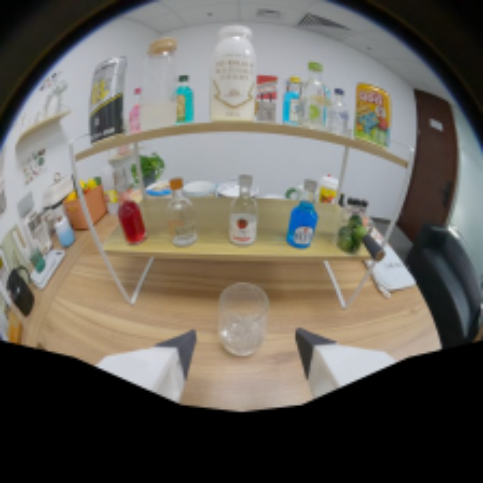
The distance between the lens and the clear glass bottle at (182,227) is 9.8 inches.
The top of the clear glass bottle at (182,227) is 9.9 inches above the table.
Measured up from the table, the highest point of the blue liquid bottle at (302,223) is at 10.0 inches.
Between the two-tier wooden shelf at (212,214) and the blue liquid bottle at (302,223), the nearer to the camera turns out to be the blue liquid bottle.
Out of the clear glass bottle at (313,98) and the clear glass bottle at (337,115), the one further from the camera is the clear glass bottle at (337,115).
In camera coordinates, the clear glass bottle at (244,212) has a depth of 9.4 inches.
